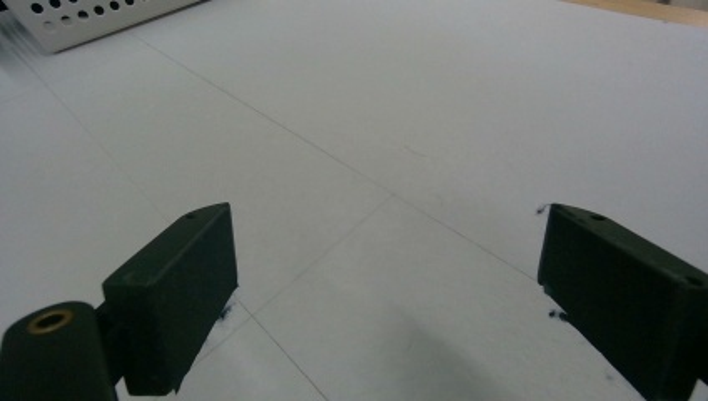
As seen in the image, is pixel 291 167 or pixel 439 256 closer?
pixel 439 256

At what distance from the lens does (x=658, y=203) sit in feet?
0.59

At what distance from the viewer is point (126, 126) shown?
0.848 ft

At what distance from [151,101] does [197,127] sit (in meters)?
0.06

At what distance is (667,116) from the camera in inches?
8.81

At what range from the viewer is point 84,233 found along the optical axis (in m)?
0.20

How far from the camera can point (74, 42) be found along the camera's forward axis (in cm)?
34.5

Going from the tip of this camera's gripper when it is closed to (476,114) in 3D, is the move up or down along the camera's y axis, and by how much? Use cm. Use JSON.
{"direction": "up", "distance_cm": 6.5}

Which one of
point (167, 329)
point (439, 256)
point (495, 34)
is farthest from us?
point (495, 34)

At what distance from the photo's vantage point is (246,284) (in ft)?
0.55

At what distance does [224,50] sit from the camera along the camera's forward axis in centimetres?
32.6

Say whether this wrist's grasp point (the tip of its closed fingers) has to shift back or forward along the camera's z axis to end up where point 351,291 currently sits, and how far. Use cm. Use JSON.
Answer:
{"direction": "forward", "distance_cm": 4.8}

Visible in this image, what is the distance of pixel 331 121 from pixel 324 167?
46mm

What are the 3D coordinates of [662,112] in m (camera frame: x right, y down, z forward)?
(0.195, -0.055, 0.226)

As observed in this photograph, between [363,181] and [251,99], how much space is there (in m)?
0.12

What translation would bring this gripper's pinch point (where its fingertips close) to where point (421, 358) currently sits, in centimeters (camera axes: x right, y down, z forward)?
(1.8, 5.3, 2.7)

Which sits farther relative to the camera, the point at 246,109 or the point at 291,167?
the point at 246,109

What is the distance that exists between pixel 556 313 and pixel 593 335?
0.246ft

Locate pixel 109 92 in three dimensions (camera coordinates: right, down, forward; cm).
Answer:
(-19.6, -8.7, 28.9)

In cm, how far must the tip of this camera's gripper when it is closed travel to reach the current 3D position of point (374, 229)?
7.0

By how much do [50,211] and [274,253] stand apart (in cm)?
14.0

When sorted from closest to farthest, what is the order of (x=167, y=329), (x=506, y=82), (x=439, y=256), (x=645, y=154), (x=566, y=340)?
(x=167, y=329), (x=566, y=340), (x=439, y=256), (x=645, y=154), (x=506, y=82)

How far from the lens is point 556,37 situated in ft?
0.98

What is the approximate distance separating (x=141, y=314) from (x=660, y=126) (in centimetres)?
28.0

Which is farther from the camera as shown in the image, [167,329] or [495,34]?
[495,34]

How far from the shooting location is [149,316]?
0.06 metres

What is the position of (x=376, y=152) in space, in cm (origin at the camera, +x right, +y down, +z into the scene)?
(1.5, -2.9, 22.1)
